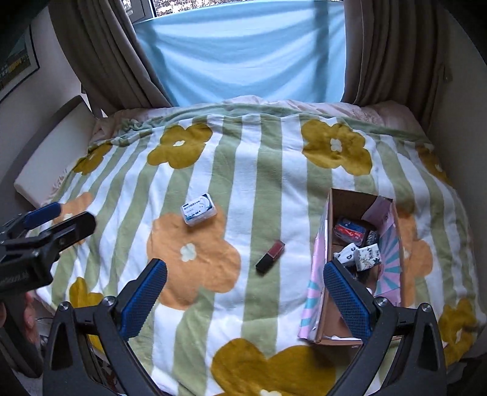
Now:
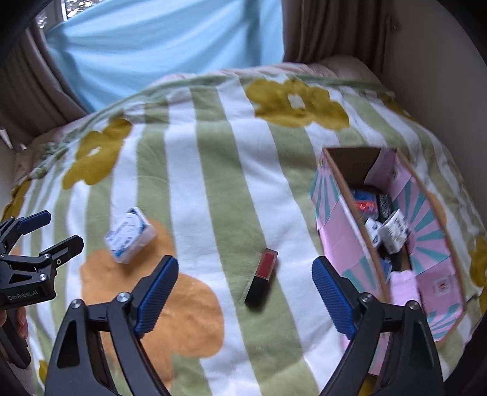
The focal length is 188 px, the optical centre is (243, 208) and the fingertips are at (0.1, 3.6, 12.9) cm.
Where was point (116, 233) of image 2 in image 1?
[189, 206]
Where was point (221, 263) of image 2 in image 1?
[250, 241]
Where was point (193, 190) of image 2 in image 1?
[247, 193]
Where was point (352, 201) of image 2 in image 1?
[331, 225]
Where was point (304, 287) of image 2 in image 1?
[292, 270]
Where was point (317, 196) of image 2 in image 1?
[322, 218]
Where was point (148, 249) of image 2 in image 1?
[208, 221]
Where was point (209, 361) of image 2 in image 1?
[220, 296]
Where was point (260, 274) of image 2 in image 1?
[270, 253]
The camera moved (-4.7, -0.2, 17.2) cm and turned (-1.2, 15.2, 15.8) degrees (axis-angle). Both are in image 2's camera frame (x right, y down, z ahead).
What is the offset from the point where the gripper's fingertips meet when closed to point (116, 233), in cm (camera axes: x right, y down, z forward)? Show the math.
In image 1: (189, 206)
Lens distortion: too large to triangulate
Estimated depth: about 25.4 cm
Right of the camera: about -20.9 cm
Down from the camera: about 4.2 cm
Offset = (right, down, depth) - fingertips = (-20.9, 4.2, 25.4) - (0.1, 3.6, 12.9) = (-21.0, 0.6, 12.5) cm
Would closing now pinch that exact spot? no
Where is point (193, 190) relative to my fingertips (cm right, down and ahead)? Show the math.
In image 1: (247, 193)
Lens distortion: small
With the camera's turn undone = (247, 193) rotated by (1.2, -15.2, -15.8) degrees = (192, 195)
Disparity in y = 195 - 190 = 5 px, too small to triangulate
Estimated depth: about 31.6 cm
Right of the camera: about -8.7 cm
Down from the camera: about -3.1 cm
Offset = (right, down, depth) - fingertips = (-8.7, -3.1, 31.6) - (0.1, 3.6, 12.9) = (-8.8, -6.7, 18.7) cm
Would closing now pinch that exact spot? no
